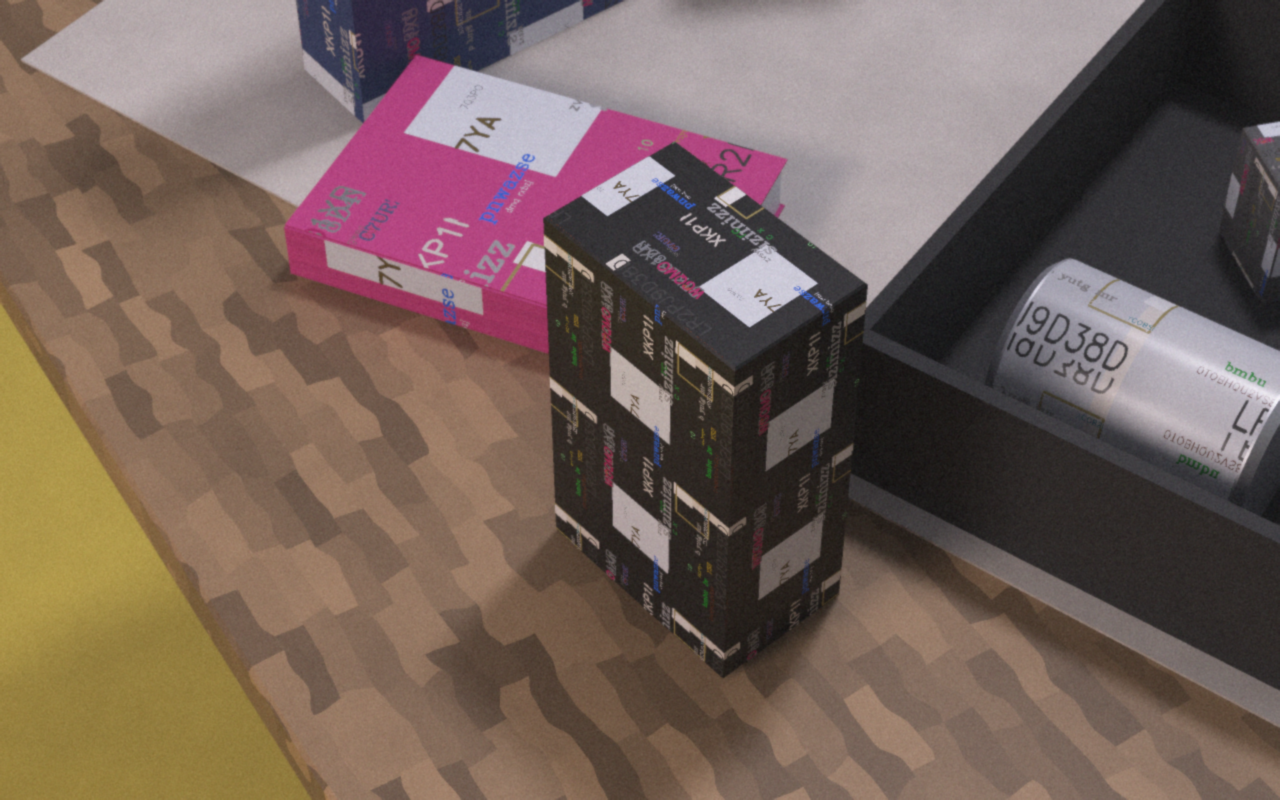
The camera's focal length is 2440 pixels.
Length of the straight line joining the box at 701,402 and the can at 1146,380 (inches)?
7.8
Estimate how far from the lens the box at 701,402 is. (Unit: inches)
32.1
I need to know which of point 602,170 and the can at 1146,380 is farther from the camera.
point 602,170
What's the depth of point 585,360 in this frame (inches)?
34.1
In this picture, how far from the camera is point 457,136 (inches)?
42.3
